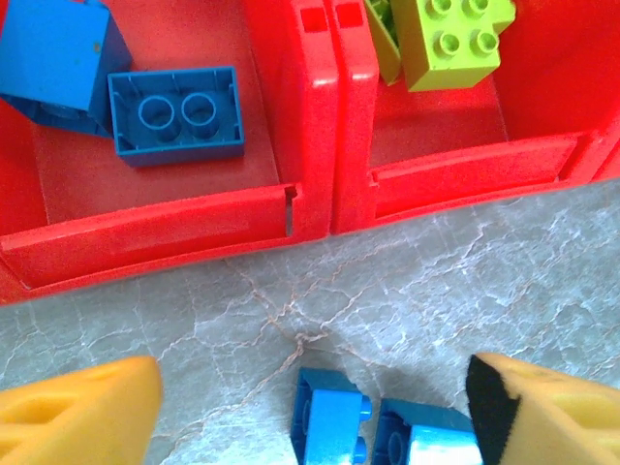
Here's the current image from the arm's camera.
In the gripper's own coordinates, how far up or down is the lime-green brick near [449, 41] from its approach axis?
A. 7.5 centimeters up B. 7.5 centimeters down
A.
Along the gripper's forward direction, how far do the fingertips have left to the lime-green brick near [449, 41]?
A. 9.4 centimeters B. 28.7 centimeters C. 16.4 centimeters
A.
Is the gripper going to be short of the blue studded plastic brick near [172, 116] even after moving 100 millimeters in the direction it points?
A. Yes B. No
B.
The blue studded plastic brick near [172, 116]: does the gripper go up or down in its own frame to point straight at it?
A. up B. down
A.
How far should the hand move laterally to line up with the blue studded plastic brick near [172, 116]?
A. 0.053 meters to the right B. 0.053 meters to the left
B.
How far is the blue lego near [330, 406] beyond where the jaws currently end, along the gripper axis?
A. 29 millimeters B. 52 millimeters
A.
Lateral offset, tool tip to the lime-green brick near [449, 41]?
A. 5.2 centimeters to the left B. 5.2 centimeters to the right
B.
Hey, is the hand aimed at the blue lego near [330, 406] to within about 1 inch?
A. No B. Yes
A.
